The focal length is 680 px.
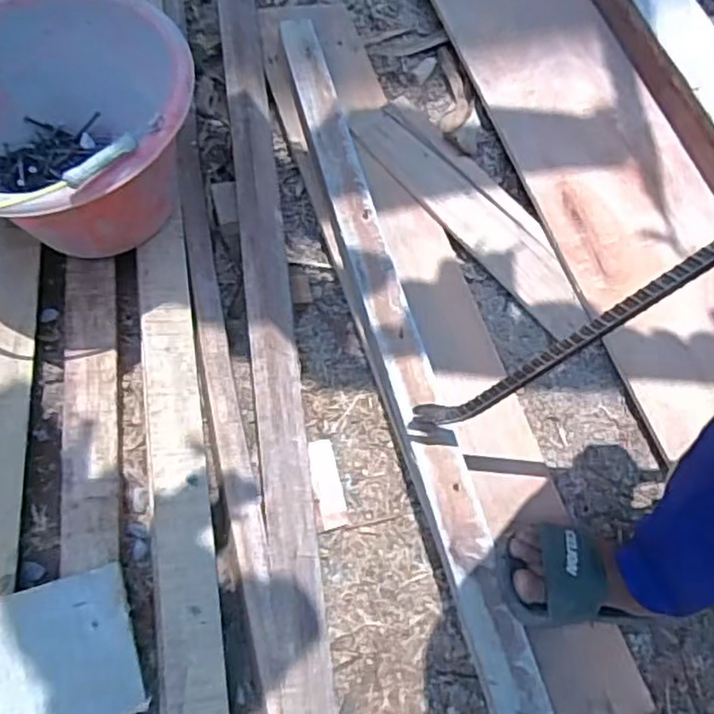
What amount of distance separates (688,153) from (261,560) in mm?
909

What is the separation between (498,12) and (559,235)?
1.445 feet

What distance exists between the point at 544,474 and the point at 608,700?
264mm

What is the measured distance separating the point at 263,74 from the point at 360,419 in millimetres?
545

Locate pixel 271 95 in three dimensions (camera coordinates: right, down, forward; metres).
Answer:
(-0.132, -0.405, 1.032)

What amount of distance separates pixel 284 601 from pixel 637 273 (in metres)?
0.669

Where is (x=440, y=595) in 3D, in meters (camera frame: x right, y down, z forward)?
(0.100, 0.283, 0.818)

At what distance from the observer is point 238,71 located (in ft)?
3.195

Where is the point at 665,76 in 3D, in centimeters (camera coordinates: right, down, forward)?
(51.2, -46.8, 109.9)

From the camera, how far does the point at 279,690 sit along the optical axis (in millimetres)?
685

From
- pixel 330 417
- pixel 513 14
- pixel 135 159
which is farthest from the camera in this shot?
pixel 513 14

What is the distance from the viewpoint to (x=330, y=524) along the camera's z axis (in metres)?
0.826

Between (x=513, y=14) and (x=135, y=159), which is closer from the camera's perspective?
(x=135, y=159)

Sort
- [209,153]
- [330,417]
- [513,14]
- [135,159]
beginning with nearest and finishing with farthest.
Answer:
1. [135,159]
2. [330,417]
3. [209,153]
4. [513,14]

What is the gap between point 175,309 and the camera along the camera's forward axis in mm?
804

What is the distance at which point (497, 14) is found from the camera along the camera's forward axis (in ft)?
3.724

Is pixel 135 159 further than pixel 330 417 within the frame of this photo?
No

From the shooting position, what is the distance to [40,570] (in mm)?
726

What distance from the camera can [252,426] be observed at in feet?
2.814

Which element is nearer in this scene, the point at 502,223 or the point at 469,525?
the point at 469,525

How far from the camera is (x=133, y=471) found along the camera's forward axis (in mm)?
792

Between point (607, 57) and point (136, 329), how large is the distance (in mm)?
890

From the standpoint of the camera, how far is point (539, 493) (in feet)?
2.858
